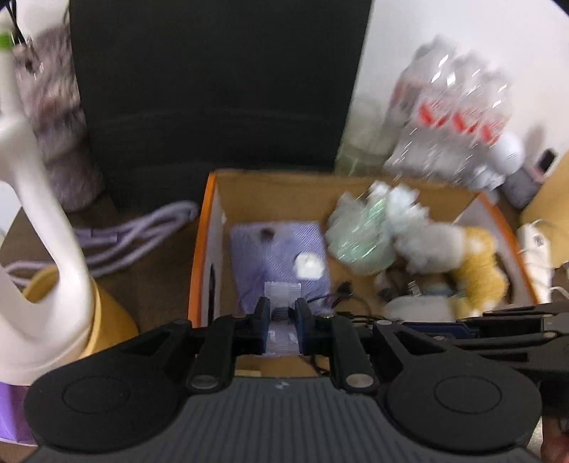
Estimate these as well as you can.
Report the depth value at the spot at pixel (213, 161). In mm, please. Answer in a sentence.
From the viewpoint of this photo, the spot at pixel (213, 161) is 250 mm away.

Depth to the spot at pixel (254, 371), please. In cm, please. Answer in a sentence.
The spot at pixel (254, 371) is at a depth of 19.5 cm.

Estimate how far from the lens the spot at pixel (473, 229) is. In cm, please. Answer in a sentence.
The camera sees the spot at pixel (473, 229) at a depth of 24.6 cm.

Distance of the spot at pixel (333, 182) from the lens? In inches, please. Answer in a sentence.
Relative to the camera, the spot at pixel (333, 182) sits at a depth of 9.9 in.

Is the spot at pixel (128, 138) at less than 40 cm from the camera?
yes

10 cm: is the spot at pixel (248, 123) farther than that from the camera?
yes

